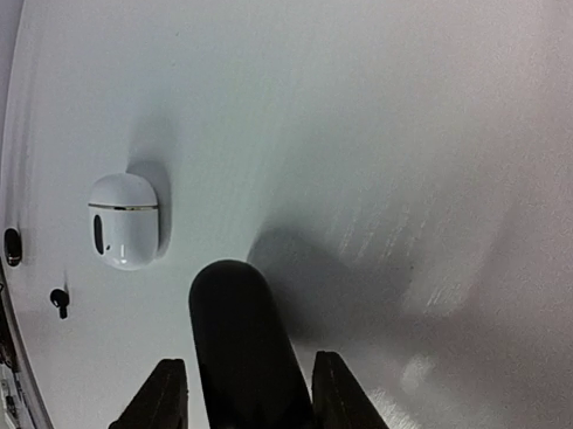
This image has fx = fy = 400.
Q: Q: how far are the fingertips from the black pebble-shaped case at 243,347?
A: 0.5 in
